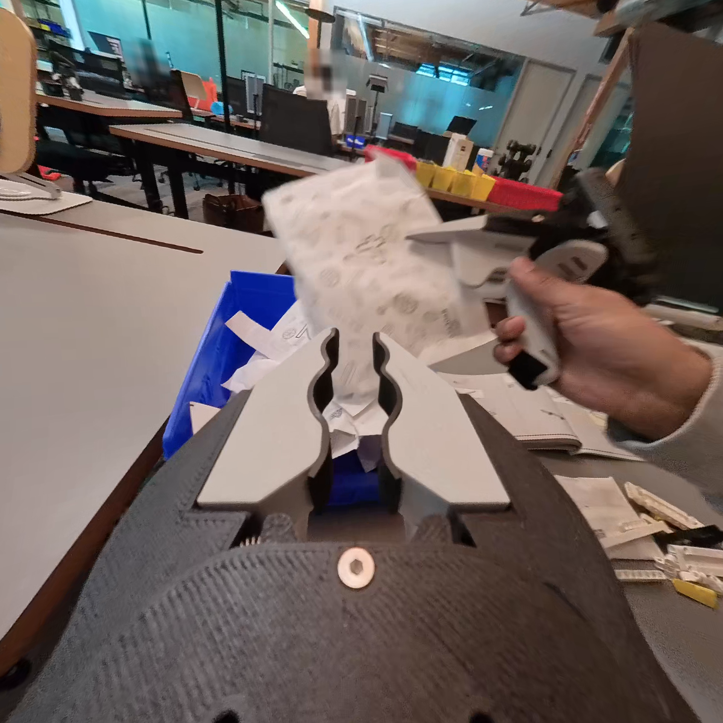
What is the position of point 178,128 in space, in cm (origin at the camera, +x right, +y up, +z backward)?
(-111.8, 142.2, -185.5)

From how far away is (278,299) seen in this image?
0.440 metres

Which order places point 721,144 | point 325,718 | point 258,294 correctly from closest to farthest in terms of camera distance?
point 325,718, point 258,294, point 721,144

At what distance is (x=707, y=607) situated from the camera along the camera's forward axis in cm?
29.0

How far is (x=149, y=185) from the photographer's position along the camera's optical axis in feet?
6.421

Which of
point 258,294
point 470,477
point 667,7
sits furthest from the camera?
point 667,7

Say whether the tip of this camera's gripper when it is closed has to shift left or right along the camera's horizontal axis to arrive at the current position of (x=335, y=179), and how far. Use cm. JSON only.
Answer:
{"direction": "left", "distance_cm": 2.6}

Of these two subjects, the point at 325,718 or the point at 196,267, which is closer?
the point at 325,718

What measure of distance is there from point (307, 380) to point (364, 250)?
19.8 centimetres

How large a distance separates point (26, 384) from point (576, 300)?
19.62 inches

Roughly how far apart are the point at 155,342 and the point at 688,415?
503 millimetres

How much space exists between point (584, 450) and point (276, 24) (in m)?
7.418

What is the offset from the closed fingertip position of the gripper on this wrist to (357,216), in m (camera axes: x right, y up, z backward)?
(-0.004, 0.117, -0.122)

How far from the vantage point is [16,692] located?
0.181 meters

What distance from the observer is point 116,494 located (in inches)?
9.63

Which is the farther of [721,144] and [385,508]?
[721,144]

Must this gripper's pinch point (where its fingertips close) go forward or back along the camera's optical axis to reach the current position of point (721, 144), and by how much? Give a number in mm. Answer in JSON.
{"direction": "forward", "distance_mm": 344}

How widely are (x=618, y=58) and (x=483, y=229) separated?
7411mm

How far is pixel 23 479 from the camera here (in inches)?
9.32

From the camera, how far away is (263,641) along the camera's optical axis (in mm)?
43

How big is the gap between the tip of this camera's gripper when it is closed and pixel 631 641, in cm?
12.8

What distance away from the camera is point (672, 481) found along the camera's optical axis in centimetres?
40.9

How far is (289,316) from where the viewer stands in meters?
0.386

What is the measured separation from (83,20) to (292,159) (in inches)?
234.69

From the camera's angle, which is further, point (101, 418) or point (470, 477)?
point (101, 418)

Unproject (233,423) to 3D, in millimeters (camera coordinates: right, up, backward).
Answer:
(-35, -17, -83)

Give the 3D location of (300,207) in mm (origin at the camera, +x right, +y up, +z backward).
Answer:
(-57, 144, -284)
